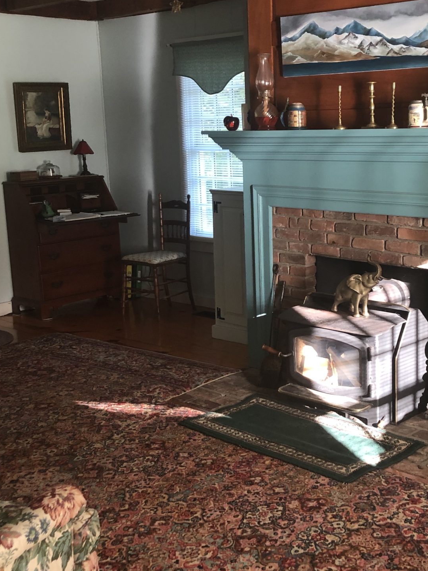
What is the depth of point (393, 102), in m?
3.95
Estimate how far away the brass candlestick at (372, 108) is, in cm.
396.7
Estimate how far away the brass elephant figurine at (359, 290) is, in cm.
396.7
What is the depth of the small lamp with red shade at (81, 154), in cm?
655.1
